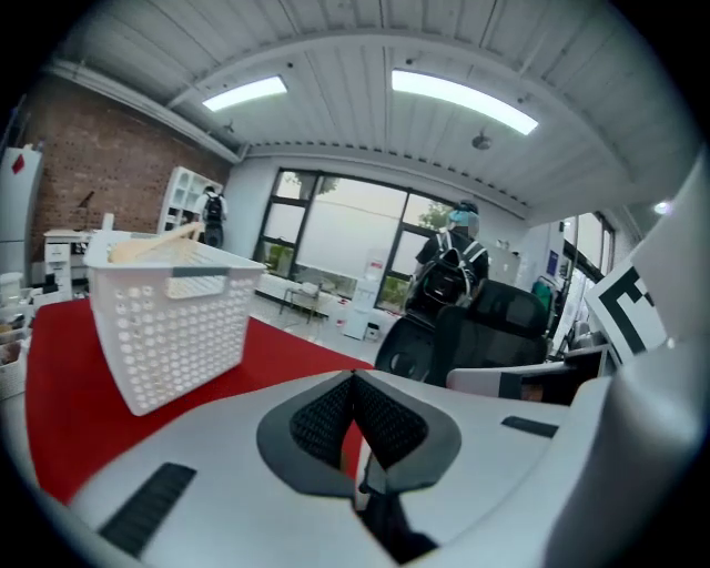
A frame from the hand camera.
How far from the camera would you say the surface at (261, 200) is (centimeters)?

289.5 centimeters

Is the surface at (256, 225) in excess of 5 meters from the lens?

no

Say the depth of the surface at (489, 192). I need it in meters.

2.061 meters

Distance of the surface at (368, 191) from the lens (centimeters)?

280.2 centimeters

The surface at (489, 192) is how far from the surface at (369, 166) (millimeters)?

2062 millimeters

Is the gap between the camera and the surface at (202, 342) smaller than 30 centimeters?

yes

